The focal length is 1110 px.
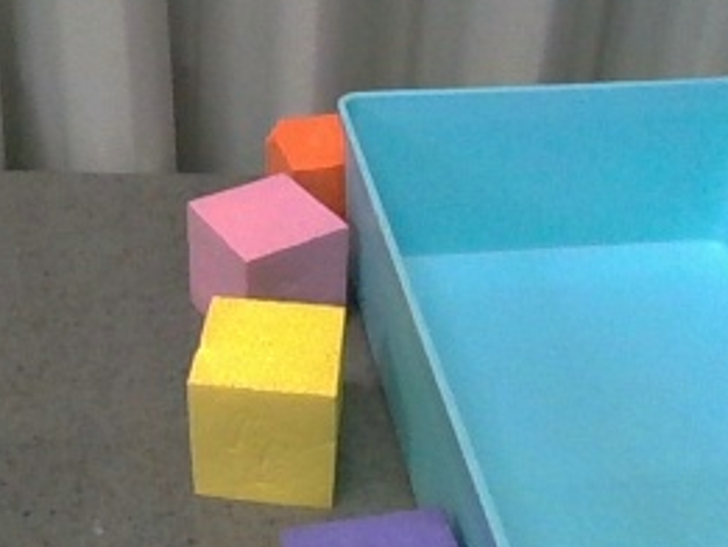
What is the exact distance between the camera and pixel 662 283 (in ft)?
2.061

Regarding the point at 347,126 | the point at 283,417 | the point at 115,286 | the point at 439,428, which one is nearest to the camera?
the point at 439,428

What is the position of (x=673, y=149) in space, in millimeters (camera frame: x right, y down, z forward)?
(170, -69, 634)

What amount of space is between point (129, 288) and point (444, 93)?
0.199 metres

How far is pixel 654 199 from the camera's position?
0.649 meters

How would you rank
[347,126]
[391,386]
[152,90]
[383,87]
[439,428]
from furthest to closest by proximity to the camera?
[383,87] → [152,90] → [347,126] → [391,386] → [439,428]

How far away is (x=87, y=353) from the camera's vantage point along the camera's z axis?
1.798ft

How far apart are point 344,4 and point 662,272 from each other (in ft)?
0.805

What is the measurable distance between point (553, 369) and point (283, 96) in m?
0.266

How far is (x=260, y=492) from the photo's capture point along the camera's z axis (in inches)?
18.60

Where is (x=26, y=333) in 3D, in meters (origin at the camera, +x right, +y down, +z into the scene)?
(-0.173, 0.031, 0.558)

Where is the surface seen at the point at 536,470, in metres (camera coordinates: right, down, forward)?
(0.074, 0.085, 0.501)

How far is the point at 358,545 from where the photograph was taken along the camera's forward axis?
38.1cm

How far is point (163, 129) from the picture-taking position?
70.5 cm

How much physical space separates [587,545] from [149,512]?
179 millimetres

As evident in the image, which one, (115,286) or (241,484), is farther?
(115,286)

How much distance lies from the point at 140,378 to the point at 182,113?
0.251 metres

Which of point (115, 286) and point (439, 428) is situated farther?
point (115, 286)

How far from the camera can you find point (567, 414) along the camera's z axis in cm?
53.2

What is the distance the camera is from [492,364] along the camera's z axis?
1.836ft

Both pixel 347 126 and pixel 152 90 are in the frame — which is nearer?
pixel 347 126

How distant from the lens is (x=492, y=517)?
344 mm

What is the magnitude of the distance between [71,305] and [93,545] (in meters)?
0.168
